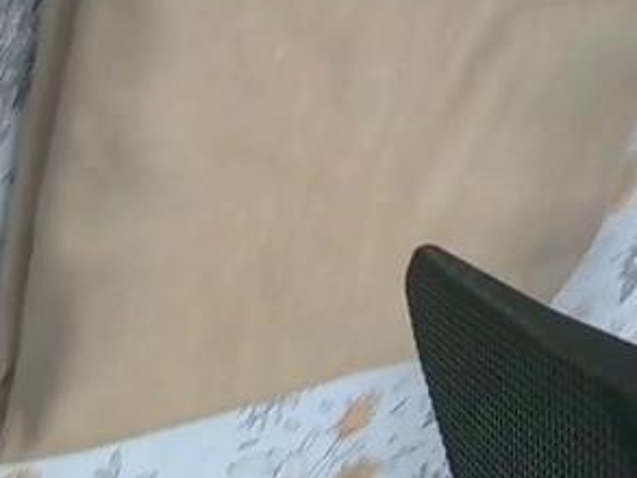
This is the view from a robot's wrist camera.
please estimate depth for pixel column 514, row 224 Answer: The camera is 0.323 m from pixel column 514, row 224.
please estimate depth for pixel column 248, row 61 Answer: The camera is 0.210 m from pixel column 248, row 61.
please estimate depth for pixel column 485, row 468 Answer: The camera is 0.120 m from pixel column 485, row 468.
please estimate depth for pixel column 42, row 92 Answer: The camera is 0.178 m from pixel column 42, row 92.
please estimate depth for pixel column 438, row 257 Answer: The camera is 0.141 m from pixel column 438, row 257.
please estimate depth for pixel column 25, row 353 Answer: The camera is 0.196 m from pixel column 25, row 353.
